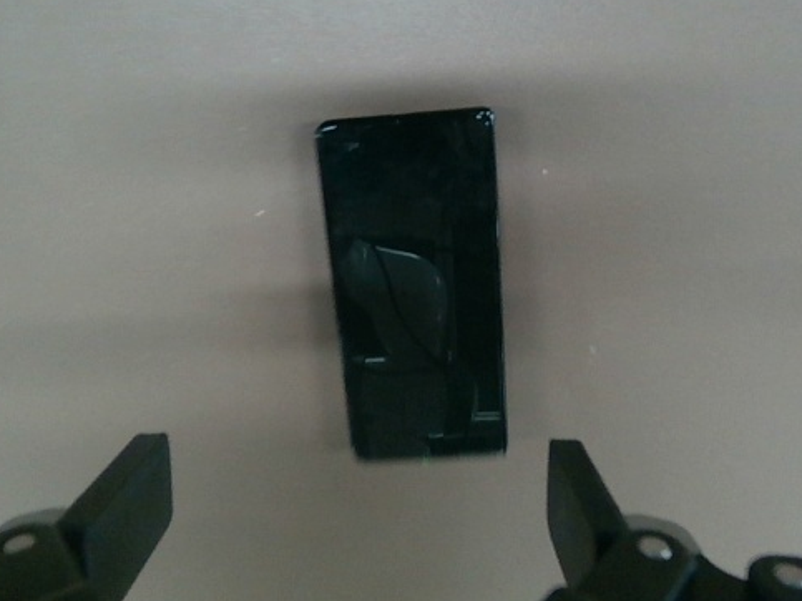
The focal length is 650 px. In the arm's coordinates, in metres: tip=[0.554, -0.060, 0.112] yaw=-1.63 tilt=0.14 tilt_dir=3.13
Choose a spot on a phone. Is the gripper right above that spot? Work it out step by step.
Phone: at (412, 311)
Spot straight below the gripper: (377, 292)
Offset right in the picture ≈ 0.015 m
Offset up in the picture ≈ -0.009 m
Picture right, in the arm's axes = (cos(yaw), sin(yaw)) = (cos(-1.63), sin(-1.63)) = (-0.059, -0.998)
Picture up, in the arm's axes = (-sin(yaw), cos(yaw)) = (0.998, -0.059)
Move = offset right * picture right + offset up * picture up = 0.015 * (-0.059, -0.998) + (-0.009) * (0.998, -0.059) = (-0.010, -0.014) m
Goal = tip + move = (0.554, -0.060) + (-0.010, -0.014) = (0.544, -0.074) m
Distance to move = sqrt((-0.010)^2 + (-0.014)^2) = 0.017 m
Lined up (within 0.02 m)? 0.017 < 0.02, so yes
